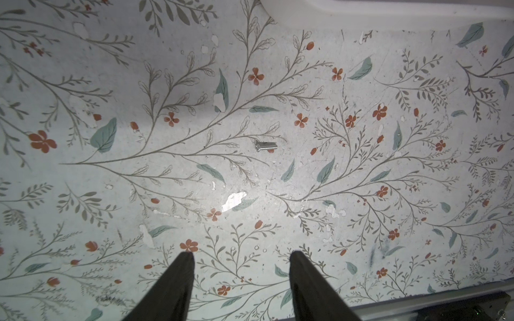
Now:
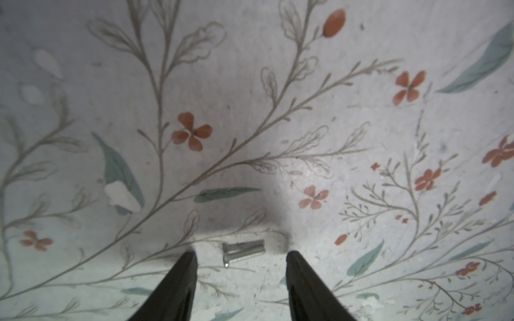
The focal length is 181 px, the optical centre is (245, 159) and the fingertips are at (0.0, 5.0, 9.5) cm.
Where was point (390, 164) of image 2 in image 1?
[333, 108]
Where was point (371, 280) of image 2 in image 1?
[330, 188]
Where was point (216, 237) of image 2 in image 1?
[254, 136]
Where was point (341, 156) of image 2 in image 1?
[313, 100]
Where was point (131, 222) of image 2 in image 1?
[218, 117]
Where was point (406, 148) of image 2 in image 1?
[339, 101]
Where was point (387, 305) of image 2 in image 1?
[341, 215]
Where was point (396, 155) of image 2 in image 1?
[335, 104]
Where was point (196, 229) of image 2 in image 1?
[246, 128]
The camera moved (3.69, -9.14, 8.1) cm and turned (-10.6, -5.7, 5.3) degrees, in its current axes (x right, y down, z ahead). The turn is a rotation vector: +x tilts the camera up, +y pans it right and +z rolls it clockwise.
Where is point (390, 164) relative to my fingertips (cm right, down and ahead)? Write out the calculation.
In image 1: (333, 108)
Lens distortion: small
With the camera's turn undone = (333, 108) rotated by (10.6, 5.7, -5.3) degrees = (357, 55)
Disparity in y = 55 - 164 = -109 px
Pixels from centre = 55 - 159 = -104 px
Depth = (focal length × move down - pixels from centre × move ahead) / disparity = (181 × (-9.14) - (-104) × 8.1) / (-109) = (-1654.34 - (-842.4)) / (-109) = -811.94 / (-109) = 7.4 cm
Right of the camera = (x - centre x) × depth / focal length = (390 - 245) × 7.4 / 181 = 5.9 cm
Down from the camera = (y - centre y) × depth / focal length = (164 - 159) × 7.4 / 181 = 0.2 cm
From the fingertips = (right, down, depth) - fingertips = (5.9, 0.2, 7.4) - (0.0, 5.0, 9.5) = (5.9, -4.8, -2.1) cm
If I closed now, would that point be between the fingertips? no
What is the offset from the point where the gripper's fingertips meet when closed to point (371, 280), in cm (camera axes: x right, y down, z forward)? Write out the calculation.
In image 1: (330, 188)
Lens distortion: small
With the camera's turn undone = (330, 188) rotated by (10.6, 5.7, -5.3) degrees = (353, 146)
Disparity in y = 146 - 280 = -134 px
Pixels from centre = 146 - 159 = -13 px
Depth = (focal length × move down - pixels from centre × move ahead) / disparity = (181 × (-9.14) - (-13) × 8.1) / (-134) = (-1654.34 - (-105.3)) / (-134) = -1549.04 / (-134) = 11.6 cm
Right of the camera ≈ 8.2 cm
Down from the camera ≈ 7.4 cm
From the fingertips = (right, down, depth) - fingertips = (8.2, 7.4, 11.6) - (0.0, 5.0, 9.5) = (8.2, 2.4, 2.1) cm
If I closed now, would that point be between the fingertips? no
